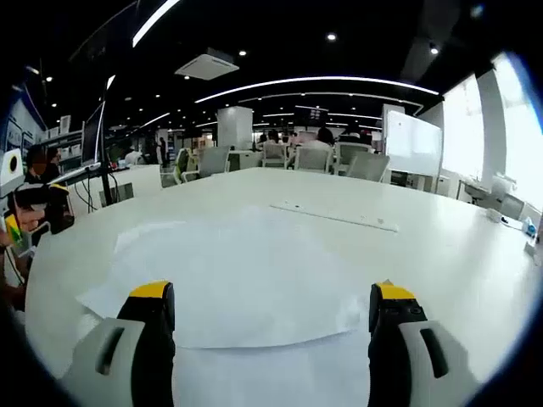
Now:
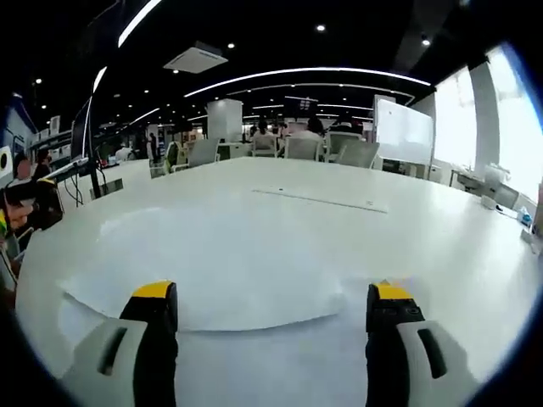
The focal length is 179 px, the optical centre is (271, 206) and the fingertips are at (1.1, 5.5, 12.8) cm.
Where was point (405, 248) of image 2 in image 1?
[412, 267]
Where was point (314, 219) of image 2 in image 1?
[327, 238]
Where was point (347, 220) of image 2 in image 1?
[358, 237]
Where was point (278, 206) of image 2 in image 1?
[290, 222]
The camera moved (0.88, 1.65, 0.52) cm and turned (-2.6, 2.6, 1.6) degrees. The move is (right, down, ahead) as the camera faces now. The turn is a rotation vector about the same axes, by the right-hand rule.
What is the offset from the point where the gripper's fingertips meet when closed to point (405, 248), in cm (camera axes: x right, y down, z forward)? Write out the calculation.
In image 1: (412, 267)
Lens distortion: too large to triangulate
Estimated depth ≈ 18.6 cm
Right of the camera ≈ 17.9 cm
Down from the camera ≈ 5.7 cm
Offset = (right, down, depth) − fingertips = (17.9, 5.7, 18.6) − (1.1, 5.5, 12.8) = (16.8, 0.2, 5.8) cm
Between the fingers? no
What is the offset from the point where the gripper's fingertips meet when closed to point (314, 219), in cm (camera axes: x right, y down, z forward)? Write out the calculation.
In image 1: (327, 238)
Lens distortion: small
With the camera's turn undone = (327, 238) rotated by (2.6, -2.6, -1.6) degrees = (319, 228)
Parallax in y = 228 − 219 = 9 px, too small to triangulate
Estimated depth ≈ 27.6 cm
Right of the camera = (x − centre x) × depth / focal length = (314 − 271) × 27.6 / 179 = 6.6 cm
Down from the camera = (y − centre y) × depth / focal length = (219 − 206) × 27.6 / 179 = 2.0 cm
Offset = (right, down, depth) − fingertips = (6.6, 2.0, 27.6) − (1.1, 5.5, 12.8) = (5.5, -3.5, 14.8) cm
Between the fingers? no
